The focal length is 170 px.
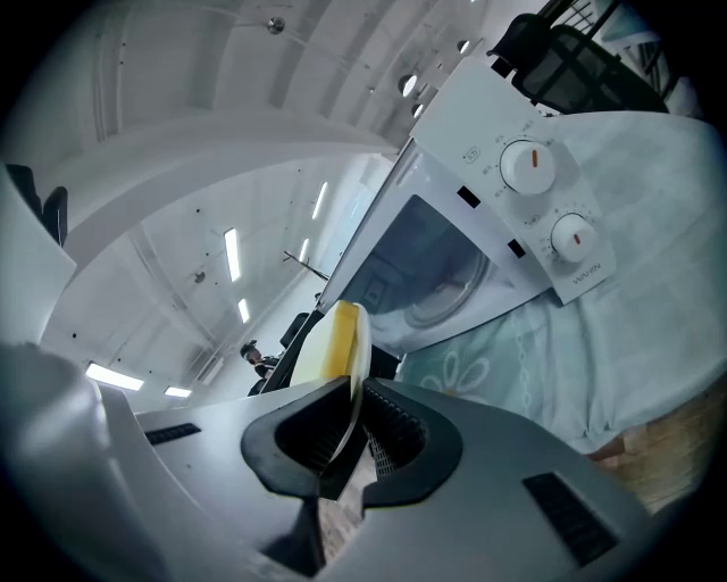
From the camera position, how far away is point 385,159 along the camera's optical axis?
151.26 inches

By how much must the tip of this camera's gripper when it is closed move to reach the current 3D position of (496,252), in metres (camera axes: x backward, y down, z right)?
(-0.055, -0.096, 0.158)

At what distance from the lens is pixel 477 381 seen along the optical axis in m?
0.203

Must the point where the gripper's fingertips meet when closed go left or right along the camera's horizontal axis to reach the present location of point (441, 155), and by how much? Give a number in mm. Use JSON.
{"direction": "right", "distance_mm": 76}

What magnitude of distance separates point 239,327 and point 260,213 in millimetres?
3389

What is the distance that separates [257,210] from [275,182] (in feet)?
2.341

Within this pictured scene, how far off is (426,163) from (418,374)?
14.01 inches

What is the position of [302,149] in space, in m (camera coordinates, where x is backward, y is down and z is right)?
(-1.462, -1.496, -0.624)

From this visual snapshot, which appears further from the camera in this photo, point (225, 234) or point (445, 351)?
point (225, 234)

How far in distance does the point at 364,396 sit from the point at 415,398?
0.037 m

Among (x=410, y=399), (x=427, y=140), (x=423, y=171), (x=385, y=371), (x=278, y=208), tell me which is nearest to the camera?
(x=410, y=399)

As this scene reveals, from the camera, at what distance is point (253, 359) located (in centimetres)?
173.1

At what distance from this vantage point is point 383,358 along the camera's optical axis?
38.3cm

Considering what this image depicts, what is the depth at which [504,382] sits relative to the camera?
16.5 centimetres

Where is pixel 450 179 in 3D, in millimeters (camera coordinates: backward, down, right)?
(-134, -105, 83)

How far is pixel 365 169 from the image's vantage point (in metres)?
4.159

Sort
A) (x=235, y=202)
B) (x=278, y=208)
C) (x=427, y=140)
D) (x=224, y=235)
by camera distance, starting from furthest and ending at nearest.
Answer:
1. (x=278, y=208)
2. (x=235, y=202)
3. (x=224, y=235)
4. (x=427, y=140)

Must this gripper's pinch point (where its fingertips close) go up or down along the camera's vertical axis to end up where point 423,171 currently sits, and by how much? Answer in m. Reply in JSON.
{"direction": "up", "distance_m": 0.167}

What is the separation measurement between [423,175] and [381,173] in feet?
16.246

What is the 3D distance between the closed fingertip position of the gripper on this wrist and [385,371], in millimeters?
302

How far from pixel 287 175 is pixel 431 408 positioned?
4.403m

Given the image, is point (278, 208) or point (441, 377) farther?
point (278, 208)

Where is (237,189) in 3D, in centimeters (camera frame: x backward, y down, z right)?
(-239.5, -180.4, -219.4)

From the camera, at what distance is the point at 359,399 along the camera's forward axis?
10.0 centimetres

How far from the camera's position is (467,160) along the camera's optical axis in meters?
0.110

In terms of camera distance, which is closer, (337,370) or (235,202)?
(337,370)

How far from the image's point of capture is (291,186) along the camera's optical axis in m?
3.512
